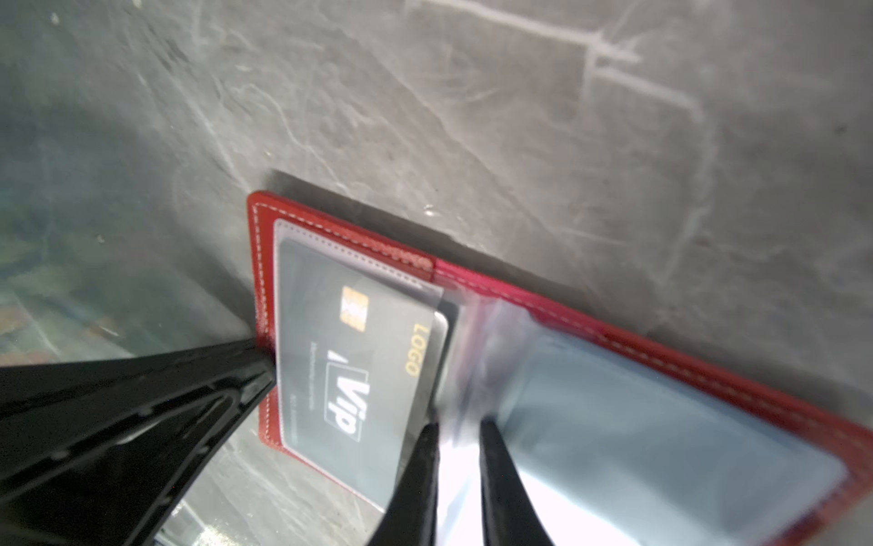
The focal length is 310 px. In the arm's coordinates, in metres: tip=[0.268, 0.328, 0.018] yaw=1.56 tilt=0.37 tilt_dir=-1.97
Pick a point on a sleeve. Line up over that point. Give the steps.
Sleeve: at (457, 482)
Spot straight below the gripper: (453, 435)
Gap right in the picture ≈ 0.002 m
Gap up in the picture ≈ -0.018 m
Picture right, in the arm's axes = (cos(yaw), sin(yaw)) = (cos(1.56), sin(1.56)) = (0.011, 1.000)
Picture up, in the arm's axes = (-sin(yaw), cos(yaw)) = (-1.000, 0.011)
Move = gap right * picture right + gap up * picture up = 0.002 * (0.011, 1.000) + (-0.018) * (-1.000, 0.011) = (0.018, 0.002) m
Goal = tip + move = (0.268, 0.328) + (0.018, 0.002) = (0.286, 0.330) m
Distance to move = sqrt(0.018^2 + 0.002^2) = 0.018 m
Lined up before moving (within 0.02 m)? 0.018 < 0.02, so yes
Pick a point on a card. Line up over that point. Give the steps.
Card: at (359, 360)
Spot straight below the gripper: (453, 435)
Gap right in the picture ≈ -0.030 m
Gap up in the picture ≈ 0.020 m
Picture right, in the arm's axes = (cos(yaw), sin(yaw)) = (cos(1.56), sin(1.56)) = (0.011, 1.000)
Picture up, in the arm's axes = (-sin(yaw), cos(yaw)) = (-1.000, 0.011)
Move = gap right * picture right + gap up * picture up = -0.030 * (0.011, 1.000) + 0.020 * (-1.000, 0.011) = (-0.020, -0.030) m
Goal = tip + move = (0.268, 0.328) + (-0.020, -0.030) = (0.248, 0.298) m
Distance to move = sqrt((-0.020)^2 + (-0.030)^2) = 0.036 m
Lined up before moving (within 0.02 m)? 0.036 >= 0.02, so no
